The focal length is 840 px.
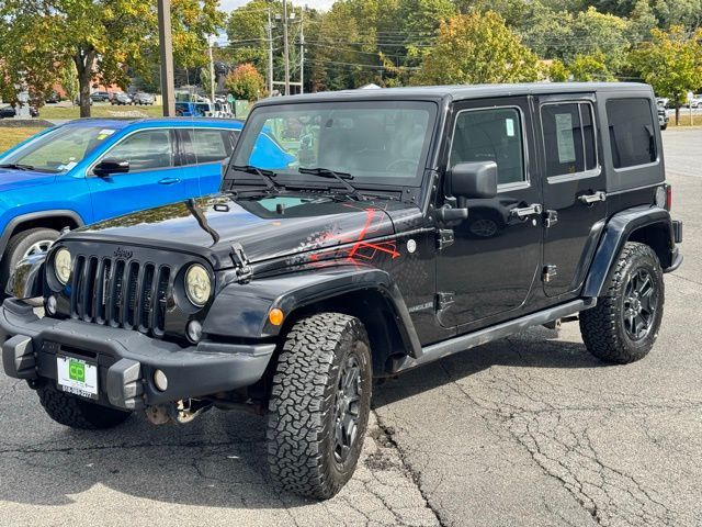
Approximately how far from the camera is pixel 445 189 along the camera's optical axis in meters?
4.45

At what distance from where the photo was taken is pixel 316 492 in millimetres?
3678

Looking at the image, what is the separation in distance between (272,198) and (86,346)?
4.66 ft

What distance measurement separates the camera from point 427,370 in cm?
570

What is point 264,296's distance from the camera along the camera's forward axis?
347cm

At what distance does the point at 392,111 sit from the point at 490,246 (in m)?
0.93

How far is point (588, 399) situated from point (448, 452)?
1.28 meters

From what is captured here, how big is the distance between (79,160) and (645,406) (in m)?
5.66

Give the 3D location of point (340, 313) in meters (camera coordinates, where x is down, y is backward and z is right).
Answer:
(0.24, -3.96, -0.05)

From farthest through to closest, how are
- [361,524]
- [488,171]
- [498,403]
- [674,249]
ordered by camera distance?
[674,249], [498,403], [488,171], [361,524]

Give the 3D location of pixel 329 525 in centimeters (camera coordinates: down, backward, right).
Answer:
(112, -357, -9)

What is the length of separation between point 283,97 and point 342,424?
2310 mm

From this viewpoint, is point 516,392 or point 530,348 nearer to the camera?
point 516,392

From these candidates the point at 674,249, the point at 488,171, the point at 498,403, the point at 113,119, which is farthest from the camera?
the point at 113,119

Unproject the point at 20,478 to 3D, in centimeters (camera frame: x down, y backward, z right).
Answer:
(104, -406, -161)

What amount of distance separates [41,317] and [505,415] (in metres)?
2.62

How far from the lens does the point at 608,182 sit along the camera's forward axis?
5562 millimetres

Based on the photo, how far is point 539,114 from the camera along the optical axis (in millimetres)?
5129

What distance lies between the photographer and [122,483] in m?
4.00

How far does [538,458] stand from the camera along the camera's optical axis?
4273 millimetres

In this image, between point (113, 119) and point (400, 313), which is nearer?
point (400, 313)

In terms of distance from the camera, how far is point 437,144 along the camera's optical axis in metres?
4.45

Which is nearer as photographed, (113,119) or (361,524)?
(361,524)
